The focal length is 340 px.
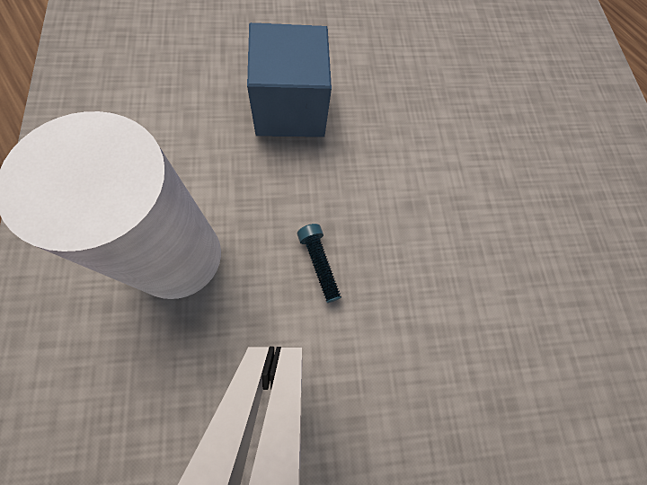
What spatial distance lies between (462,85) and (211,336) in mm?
208

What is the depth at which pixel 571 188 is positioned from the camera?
0.644 ft

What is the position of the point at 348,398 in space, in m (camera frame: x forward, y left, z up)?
(0.151, -0.011, -0.070)

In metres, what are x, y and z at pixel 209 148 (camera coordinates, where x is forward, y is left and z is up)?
(0.184, 0.062, 0.051)

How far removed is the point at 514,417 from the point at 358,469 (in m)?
0.075

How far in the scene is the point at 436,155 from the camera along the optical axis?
195 mm

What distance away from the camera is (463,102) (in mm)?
209

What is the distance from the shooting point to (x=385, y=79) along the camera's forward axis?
21.0 cm

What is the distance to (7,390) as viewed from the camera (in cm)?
14.1

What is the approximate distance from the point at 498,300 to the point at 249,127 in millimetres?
163

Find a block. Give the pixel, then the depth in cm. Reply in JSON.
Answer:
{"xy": [288, 79], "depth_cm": 15.5}

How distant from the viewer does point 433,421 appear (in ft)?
0.494

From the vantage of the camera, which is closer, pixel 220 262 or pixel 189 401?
pixel 189 401

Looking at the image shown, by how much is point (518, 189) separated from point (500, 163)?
1.8 cm

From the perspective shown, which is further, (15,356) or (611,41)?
(611,41)

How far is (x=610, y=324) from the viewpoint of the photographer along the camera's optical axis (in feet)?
0.564

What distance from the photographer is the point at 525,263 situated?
0.179 m

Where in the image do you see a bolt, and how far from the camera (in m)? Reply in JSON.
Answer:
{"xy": [319, 260], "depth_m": 0.160}

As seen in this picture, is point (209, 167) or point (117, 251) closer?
point (117, 251)

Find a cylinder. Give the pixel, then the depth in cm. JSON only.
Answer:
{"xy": [108, 204], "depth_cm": 8.9}
